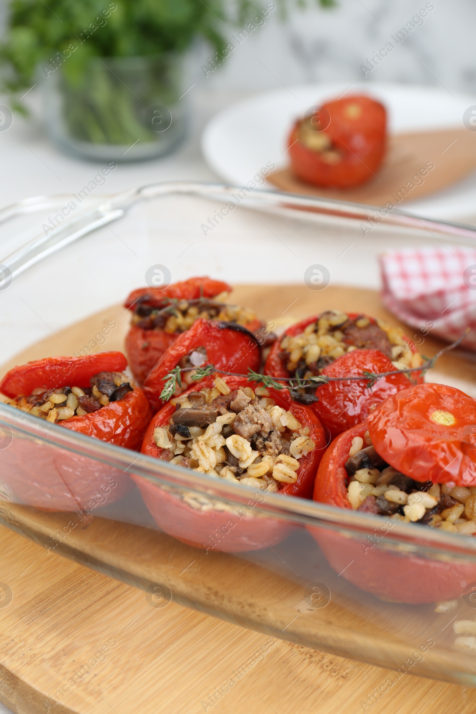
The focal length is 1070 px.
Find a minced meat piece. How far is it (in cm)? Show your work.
Position in the image: (367, 338)
Edge pixels: (343, 328), (391, 348)
Size in the image = √((391 - 343)² + (348 - 328)²) = 52 px
Real size ≈ 2.1 cm
Depth = focal length · real size / size in the image = 1070 · 2.1 / 52 = 43.2 cm
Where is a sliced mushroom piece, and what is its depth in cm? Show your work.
Position in the image: (195, 416)
Edge pixels: (172, 418), (217, 415)
Size in the image = √((217 - 172)² + (418 - 415)²) = 45 px
Real size ≈ 1.7 cm
Depth = focal length · real size / size in the image = 1070 · 1.7 / 45 = 40.4 cm
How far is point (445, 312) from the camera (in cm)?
52.2
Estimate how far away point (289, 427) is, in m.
0.396
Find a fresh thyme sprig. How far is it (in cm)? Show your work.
Position in the image: (297, 379)
Edge pixels: (165, 386), (467, 334)
Size in the image = √((467 - 165)² + (386 - 334)²) = 306 px
Real size ≈ 11.7 cm
Depth = focal length · real size / size in the image = 1070 · 11.7 / 306 = 40.9 cm
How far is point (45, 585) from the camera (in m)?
0.399
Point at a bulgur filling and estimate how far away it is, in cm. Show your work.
Position in the image: (235, 437)
Edge pixels: (158, 427), (312, 450)
Size in the image = √((312 - 158)² + (450 - 427)²) = 156 px
Real size ≈ 5.7 cm
Depth = focal length · real size / size in the image = 1070 · 5.7 / 156 = 39.1 cm
